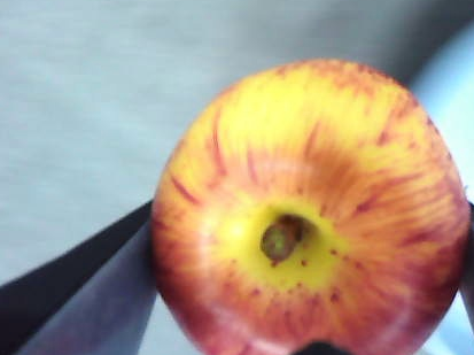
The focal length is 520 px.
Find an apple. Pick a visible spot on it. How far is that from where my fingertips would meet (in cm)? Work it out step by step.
Where the fingertips would meet: at (311, 210), depth ≈ 13.4 cm
Apple: at (311, 206), depth ≈ 9.9 cm
Ahead = object depth - fingertip depth = 9.9 - 13.4 = -3.5 cm
Right of the fingertips ≈ 0.0 cm
Down from the fingertips ≈ -0.7 cm
Straight-line distance = √(ahead² + right² + down²) = √((-3.5)² + 0.0² + (-0.7)²) = 3.6 cm
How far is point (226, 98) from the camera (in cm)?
11.1
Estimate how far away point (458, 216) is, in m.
0.105
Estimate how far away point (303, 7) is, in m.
0.218
